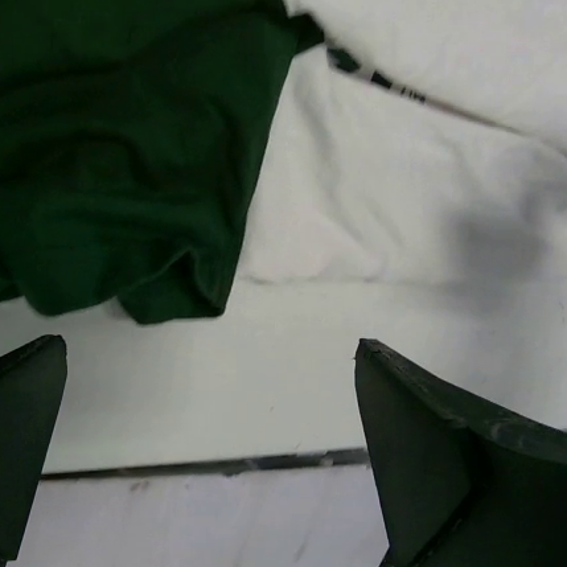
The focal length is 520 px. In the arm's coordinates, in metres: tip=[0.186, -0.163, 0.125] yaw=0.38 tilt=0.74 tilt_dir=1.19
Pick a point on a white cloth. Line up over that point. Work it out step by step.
White cloth: at (546, 53)
Spot straight below the gripper: (110, 269)
Gap right in the image ≈ 0.320 m
Gap up in the image ≈ 0.092 m
Image right, in the arm's axes = (cos(yaw), sin(yaw)) = (cos(0.38), sin(0.38)) = (0.929, 0.371)
Image up, in the arm's axes = (-sin(yaw), cos(yaw)) = (-0.371, 0.929)
Move = gap right · image right + gap up · image up = 0.320 · (0.929, 0.371) + 0.092 · (-0.371, 0.929) = (0.263, 0.204) m
Target = tip + move = (0.186, -0.163) + (0.263, 0.204) = (0.449, 0.041) m
Distance to move = √(0.263² + 0.204²) = 0.333 m
Lined up before moving (within 0.02 m)? 0.333 ≥ 0.02, so no
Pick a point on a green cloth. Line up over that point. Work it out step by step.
Green cloth: at (46, 132)
Spot straight below the gripper: (110, 269)
Gap right in the image ≈ -0.015 m
Gap up in the image ≈ 0.053 m
Image right, in the arm's axes = (cos(yaw), sin(yaw)) = (cos(0.38), sin(0.38)) = (0.929, 0.371)
Image up, in the arm's axes = (-sin(yaw), cos(yaw)) = (-0.371, 0.929)
Move = gap right · image right + gap up · image up = -0.015 · (0.929, 0.371) + 0.053 · (-0.371, 0.929) = (-0.034, 0.044) m
Target = tip + move = (0.186, -0.163) + (-0.034, 0.044) = (0.152, -0.119) m
Distance to move = √((-0.034)² + 0.044²) = 0.056 m
Lined up before moving (within 0.02 m)? 0.056 ≥ 0.02, so no
